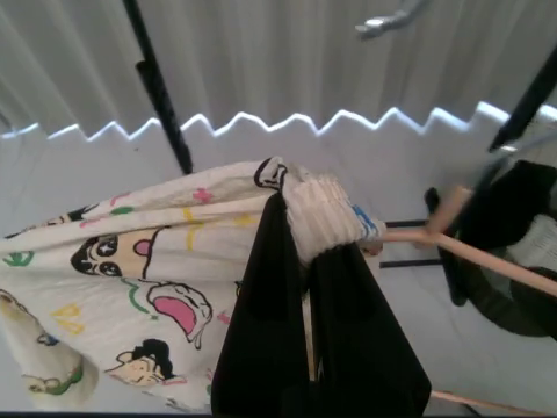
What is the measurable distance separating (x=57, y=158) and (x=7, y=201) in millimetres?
244

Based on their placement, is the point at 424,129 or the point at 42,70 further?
the point at 424,129

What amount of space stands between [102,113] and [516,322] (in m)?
1.587

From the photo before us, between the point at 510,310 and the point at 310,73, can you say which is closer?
the point at 510,310

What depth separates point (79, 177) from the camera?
1425 millimetres

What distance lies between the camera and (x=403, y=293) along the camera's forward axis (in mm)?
1163

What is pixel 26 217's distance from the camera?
1.337 m

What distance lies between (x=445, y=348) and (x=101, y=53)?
143.9 cm

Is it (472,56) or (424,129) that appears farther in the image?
(424,129)

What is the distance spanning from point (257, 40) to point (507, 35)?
80.6 centimetres

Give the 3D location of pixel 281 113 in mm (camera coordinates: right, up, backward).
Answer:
(10, 382, -1502)

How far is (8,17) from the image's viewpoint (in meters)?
1.124

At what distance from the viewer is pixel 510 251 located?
2.812 feet

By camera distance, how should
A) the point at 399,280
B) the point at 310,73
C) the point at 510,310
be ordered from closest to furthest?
1. the point at 510,310
2. the point at 399,280
3. the point at 310,73

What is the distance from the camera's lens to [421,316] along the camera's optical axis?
1127 mm

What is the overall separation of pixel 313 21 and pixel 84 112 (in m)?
0.947

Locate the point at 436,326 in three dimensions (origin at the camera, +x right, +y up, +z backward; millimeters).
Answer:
(464, -347, -1110)

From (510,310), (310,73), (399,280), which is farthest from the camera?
(310,73)

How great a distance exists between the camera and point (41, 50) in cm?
122.4

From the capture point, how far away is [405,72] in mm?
1376

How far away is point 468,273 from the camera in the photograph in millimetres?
1088

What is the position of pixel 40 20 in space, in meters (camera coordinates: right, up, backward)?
(-0.753, 0.596, -1.142)

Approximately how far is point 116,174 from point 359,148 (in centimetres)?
95.0
